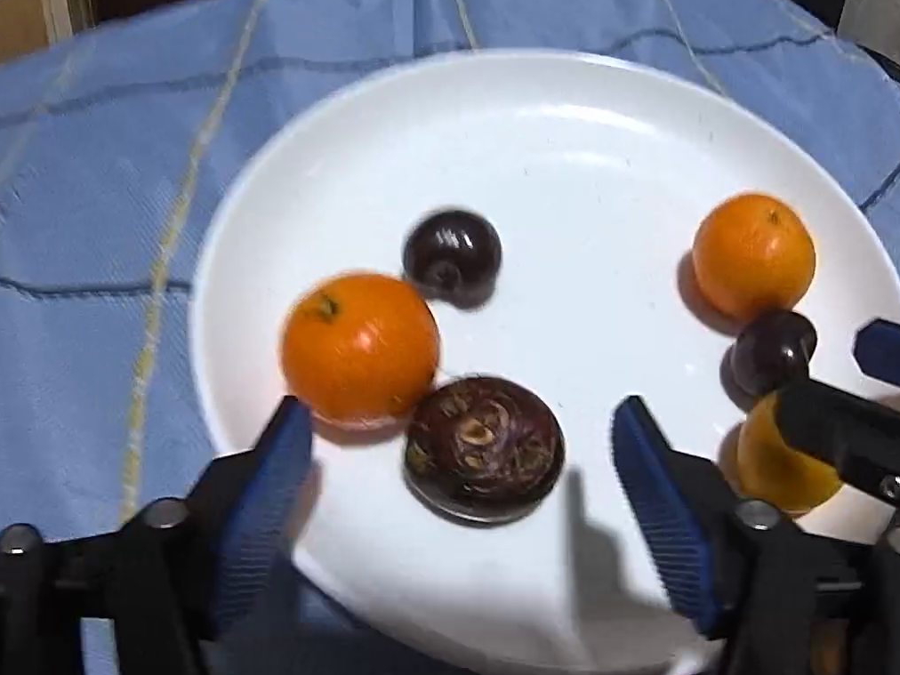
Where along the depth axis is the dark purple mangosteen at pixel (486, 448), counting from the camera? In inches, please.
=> 5 in, roughly.
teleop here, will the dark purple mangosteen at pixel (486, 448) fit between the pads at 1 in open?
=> No.
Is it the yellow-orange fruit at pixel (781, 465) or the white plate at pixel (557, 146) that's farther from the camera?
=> That's the white plate.
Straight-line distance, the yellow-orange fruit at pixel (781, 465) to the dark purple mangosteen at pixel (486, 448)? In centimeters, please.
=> That's roughly 8 cm.
